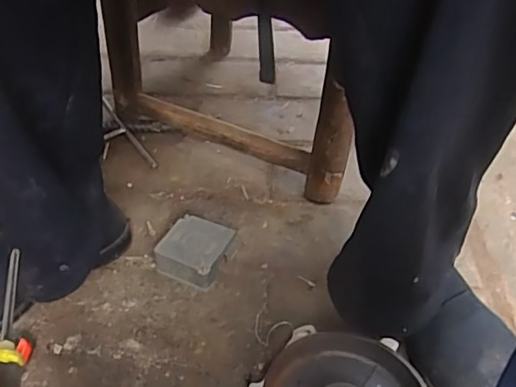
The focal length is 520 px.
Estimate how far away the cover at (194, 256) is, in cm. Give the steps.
Edge pixels: (153, 248), (217, 273)
Physical size ≈ 8.0 cm
Size in the image = √((217 − 153)² + (273 − 248)²) = 69 px
Depth = focal length × physical size ÷ size in the image = 520 × 8.0 ÷ 69 = 60.3 cm
